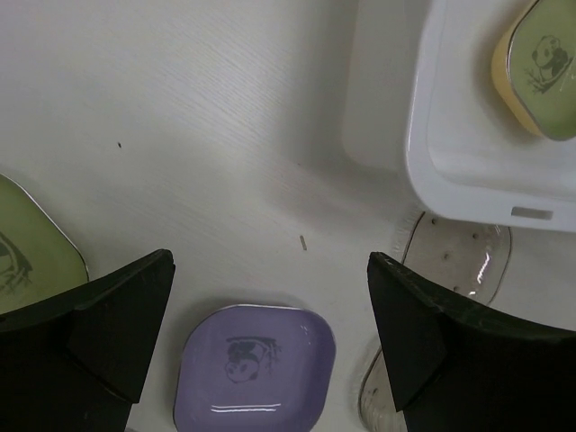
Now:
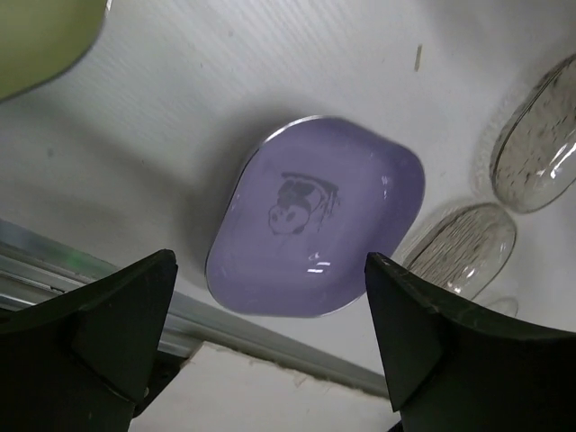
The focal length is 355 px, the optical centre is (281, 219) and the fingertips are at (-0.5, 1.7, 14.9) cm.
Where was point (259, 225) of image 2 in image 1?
[219, 378]
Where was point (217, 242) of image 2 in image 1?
[180, 393]
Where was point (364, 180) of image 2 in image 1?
[292, 331]
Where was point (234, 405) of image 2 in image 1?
out of view
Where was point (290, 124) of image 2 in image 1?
[221, 309]
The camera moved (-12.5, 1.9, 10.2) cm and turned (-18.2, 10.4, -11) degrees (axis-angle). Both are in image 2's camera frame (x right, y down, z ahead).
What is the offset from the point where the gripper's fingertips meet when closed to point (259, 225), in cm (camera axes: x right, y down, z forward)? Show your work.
Match in image 1: (219, 378)
Lens distortion: small
Without the rotation = (219, 378) rotated by (18.2, -10.4, 11) degrees = (139, 241)
Shift in x = 139 - 259 = -120 px
Pixels from centre = 139 - 281 = -142 px
Depth = (focal length * move right - pixels from centre * move ahead) / shift = (355 * (-12.5) - (-142) * 10.2) / (-120) = (-4437.5 - (-1448.4)) / (-120) = -2989.1 / (-120) = 24.9 cm
Right of the camera = (x - centre x) * depth / focal length = (259 - 281) * 24.9 / 355 = -1.5 cm
Down from the camera = (y - centre y) * depth / focal length = (225 - 219) * 24.9 / 355 = 0.4 cm
Offset = (right, down, depth) - fingertips = (-1.5, 0.4, 24.9) - (-0.5, 1.7, 14.9) = (-1.0, -1.3, 10.0) cm
Between the fingers? no
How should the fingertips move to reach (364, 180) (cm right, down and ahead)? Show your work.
Match in image 1: (292, 331)
Lens distortion: small
Without the rotation = (292, 331) rotated by (18.2, -10.4, 11) degrees = (218, 210)
Shift in x = 218 - 364 = -146 px
Pixels from centre = 218 - 281 = -63 px
Depth = (focal length * move right - pixels from centre * move ahead) / shift = (355 * (-12.5) - (-63) * 10.2) / (-146) = (-4437.5 - (-642.6)) / (-146) = -3794.9 / (-146) = 26.0 cm
Right of the camera = (x - centre x) * depth / focal length = (364 - 281) * 26.0 / 355 = 6.1 cm
Down from the camera = (y - centre y) * depth / focal length = (180 - 219) * 26.0 / 355 = -2.9 cm
Offset = (right, down, depth) - fingertips = (6.1, -2.9, 26.0) - (-0.5, 1.7, 14.9) = (6.6, -4.6, 11.1) cm
Between the fingers? no
